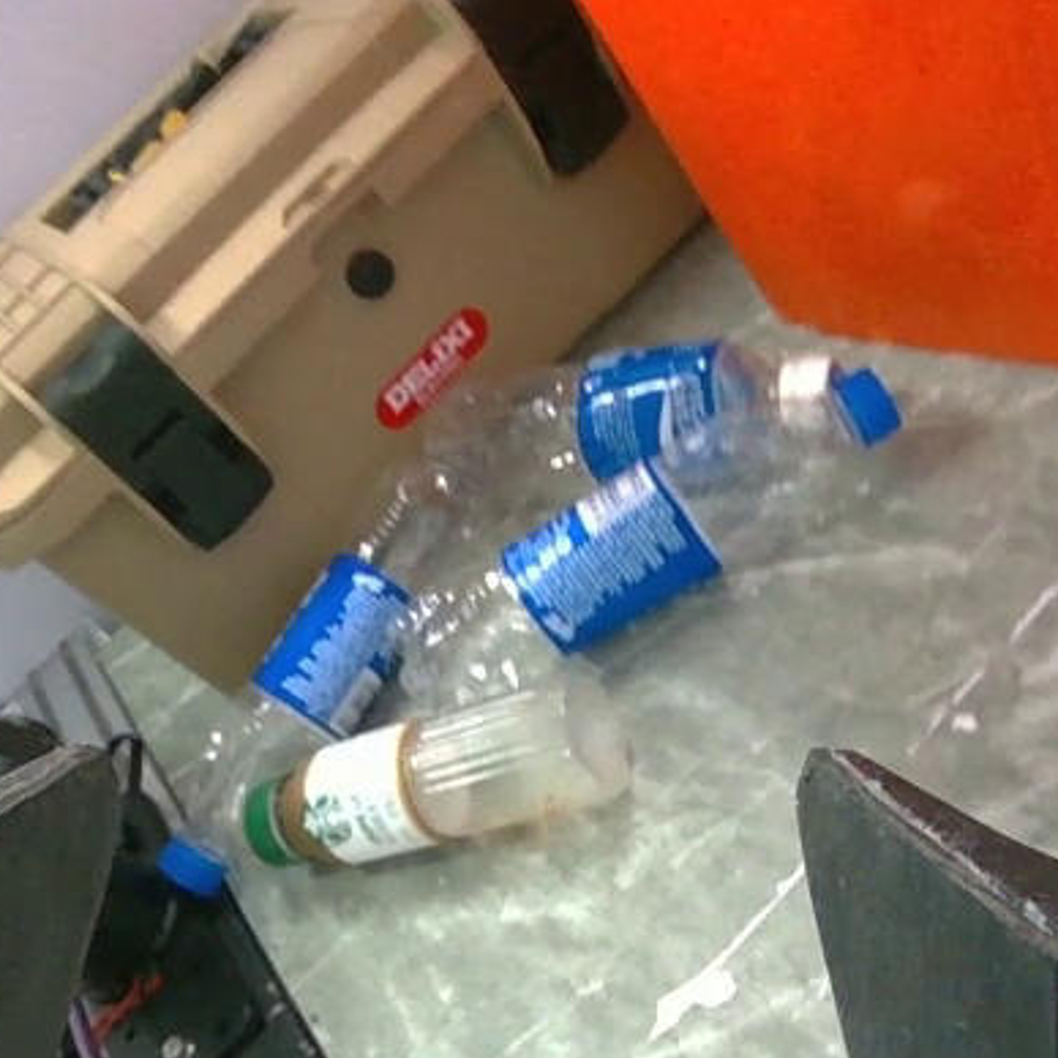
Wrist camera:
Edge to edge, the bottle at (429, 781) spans 49 millimeters.
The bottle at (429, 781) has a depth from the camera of 468 millimeters.
